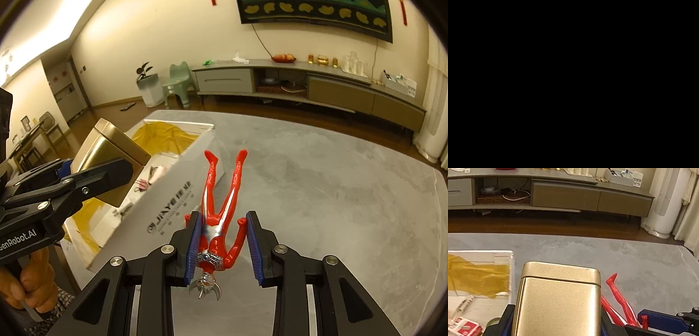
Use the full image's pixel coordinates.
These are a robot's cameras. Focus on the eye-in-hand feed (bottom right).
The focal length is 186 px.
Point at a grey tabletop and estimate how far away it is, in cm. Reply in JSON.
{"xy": [645, 264], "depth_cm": 54.5}
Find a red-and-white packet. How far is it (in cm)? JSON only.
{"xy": [464, 328], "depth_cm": 26.8}
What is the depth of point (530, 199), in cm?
150.8
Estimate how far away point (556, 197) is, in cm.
146.0
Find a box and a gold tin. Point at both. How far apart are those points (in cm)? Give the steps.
Box: at (511, 267), depth ≈ 27.4 cm
Gold tin: at (558, 312), depth ≈ 9.0 cm
Offset across the image ≈ 6.9 cm
Depth offset = 27.4 − 9.0 = 18.4 cm
Total distance = √(offset across the image² + depth offset²) = √(6.9² + 18.4²) = 19.7 cm
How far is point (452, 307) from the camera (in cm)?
33.2
